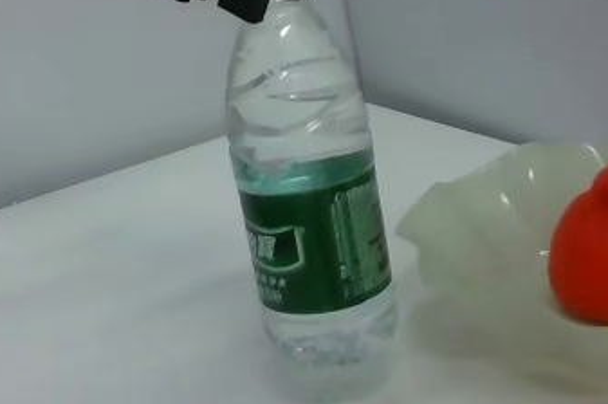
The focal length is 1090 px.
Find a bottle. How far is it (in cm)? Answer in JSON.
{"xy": [296, 110], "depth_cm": 46.3}
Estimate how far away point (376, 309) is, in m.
0.49
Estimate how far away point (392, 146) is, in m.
0.85
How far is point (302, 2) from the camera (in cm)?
46.6
